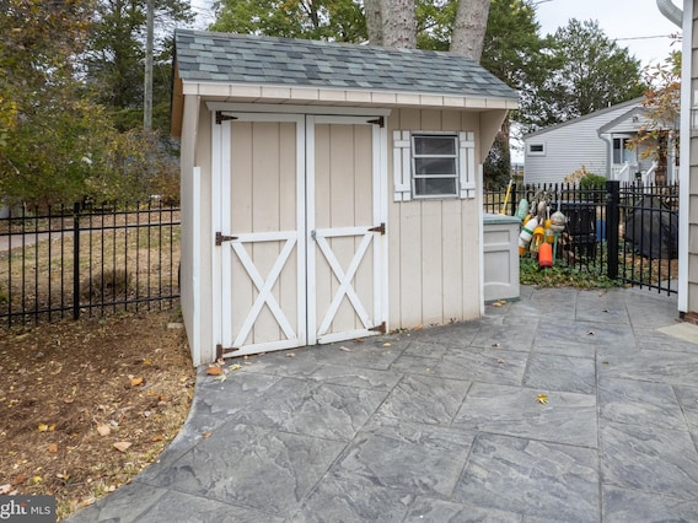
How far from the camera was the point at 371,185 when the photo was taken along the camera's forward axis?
4.94 m

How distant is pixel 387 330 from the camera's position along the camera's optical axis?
5106 millimetres

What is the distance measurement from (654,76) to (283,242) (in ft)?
26.2

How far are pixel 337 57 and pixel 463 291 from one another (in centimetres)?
245

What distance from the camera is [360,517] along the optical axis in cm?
238

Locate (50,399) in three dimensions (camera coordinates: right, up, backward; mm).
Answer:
(-1985, -921, -3871)

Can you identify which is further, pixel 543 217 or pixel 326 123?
pixel 543 217

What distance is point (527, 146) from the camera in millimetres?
25039

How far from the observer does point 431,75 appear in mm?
5076

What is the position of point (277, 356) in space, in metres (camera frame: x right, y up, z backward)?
(-0.57, -0.75, -4.54)

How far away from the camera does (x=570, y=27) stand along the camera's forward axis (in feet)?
116

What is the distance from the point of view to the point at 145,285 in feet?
25.2

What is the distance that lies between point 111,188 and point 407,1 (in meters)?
5.42

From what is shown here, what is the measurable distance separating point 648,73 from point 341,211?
7.80m

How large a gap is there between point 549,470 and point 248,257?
2.72 metres

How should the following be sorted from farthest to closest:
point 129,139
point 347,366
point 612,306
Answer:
point 129,139
point 612,306
point 347,366

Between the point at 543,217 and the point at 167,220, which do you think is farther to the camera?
the point at 167,220

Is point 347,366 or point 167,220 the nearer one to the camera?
point 347,366

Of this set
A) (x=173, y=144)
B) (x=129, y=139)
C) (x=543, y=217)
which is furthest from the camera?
(x=173, y=144)

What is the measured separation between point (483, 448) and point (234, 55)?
3.41 metres

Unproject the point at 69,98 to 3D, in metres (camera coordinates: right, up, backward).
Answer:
(-2.92, 1.70, -6.07)

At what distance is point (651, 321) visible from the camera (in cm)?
530

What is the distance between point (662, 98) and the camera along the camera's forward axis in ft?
29.8
